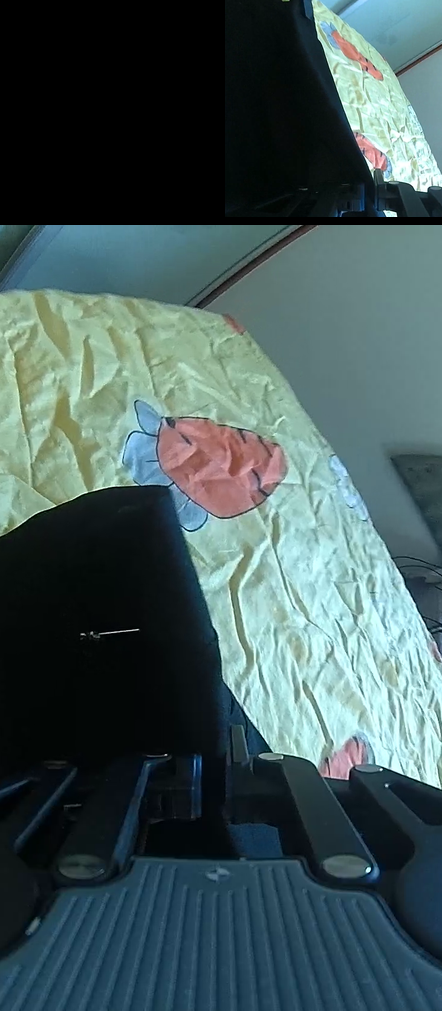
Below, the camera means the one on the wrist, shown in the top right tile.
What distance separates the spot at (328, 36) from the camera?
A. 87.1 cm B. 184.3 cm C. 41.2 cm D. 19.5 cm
C
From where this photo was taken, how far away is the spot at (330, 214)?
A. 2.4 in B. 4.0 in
A
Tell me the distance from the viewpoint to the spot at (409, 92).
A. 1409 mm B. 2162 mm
A
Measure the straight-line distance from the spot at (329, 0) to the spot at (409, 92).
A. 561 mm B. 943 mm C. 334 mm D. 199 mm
B
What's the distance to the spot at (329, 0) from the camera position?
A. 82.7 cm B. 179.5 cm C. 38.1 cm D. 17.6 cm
A
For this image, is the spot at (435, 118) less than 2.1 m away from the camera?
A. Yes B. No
A
